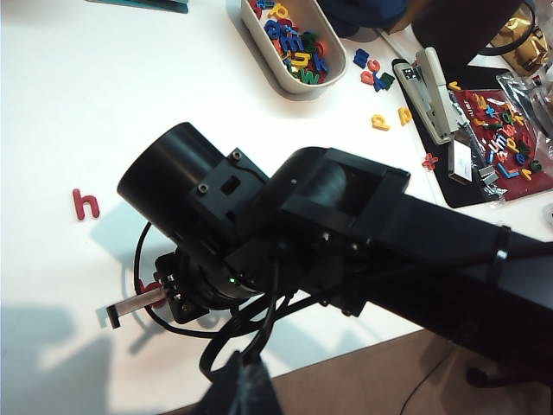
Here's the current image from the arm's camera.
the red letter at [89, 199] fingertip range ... 36.0 cm
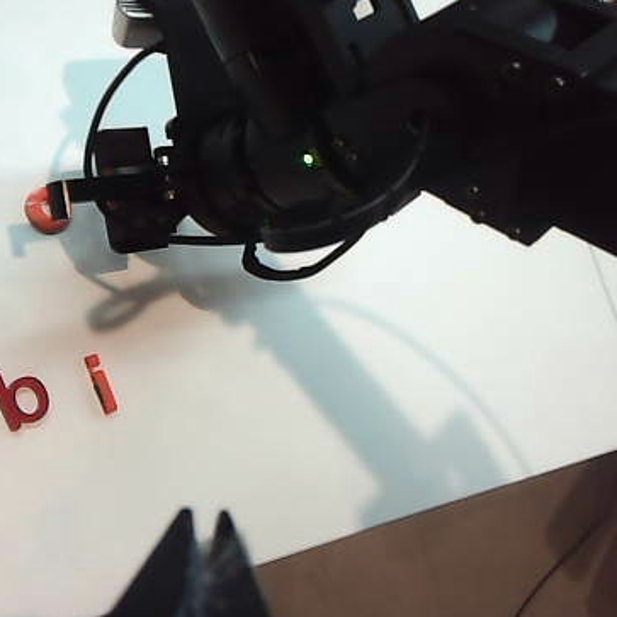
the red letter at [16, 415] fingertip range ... 32.3 cm
